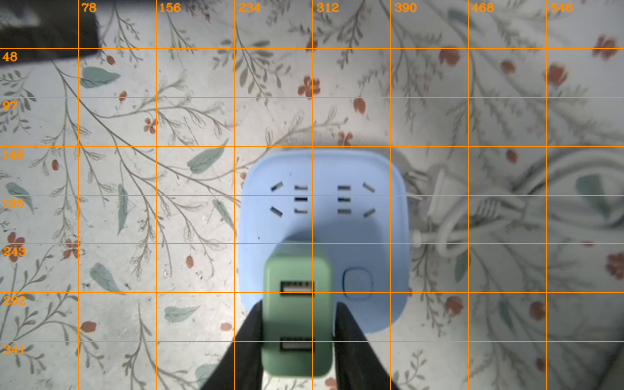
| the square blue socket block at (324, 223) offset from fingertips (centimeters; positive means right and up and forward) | 2, 1, 4 |
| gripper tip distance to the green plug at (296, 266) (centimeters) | 3 |
